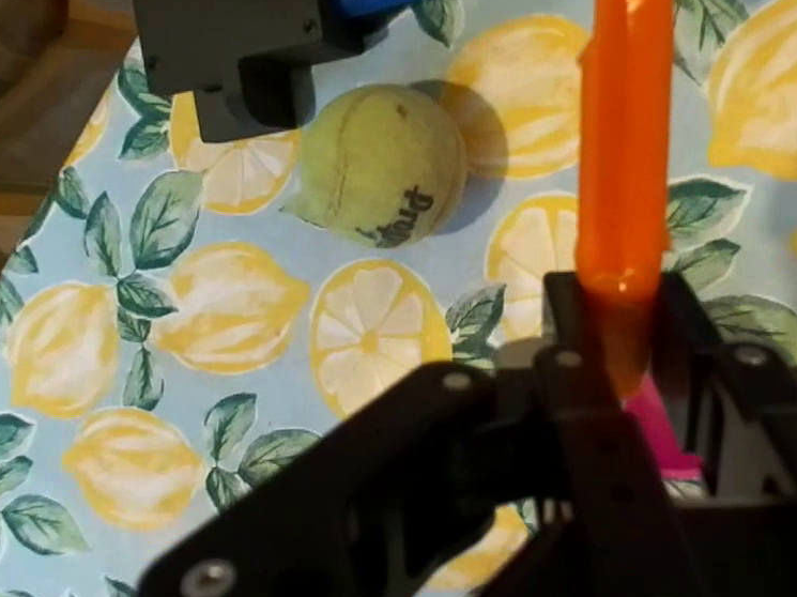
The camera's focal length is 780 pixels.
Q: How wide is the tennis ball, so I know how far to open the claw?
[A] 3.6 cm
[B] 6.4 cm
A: [B] 6.4 cm
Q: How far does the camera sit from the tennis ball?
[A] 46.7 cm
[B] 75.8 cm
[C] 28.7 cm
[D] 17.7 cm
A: [C] 28.7 cm
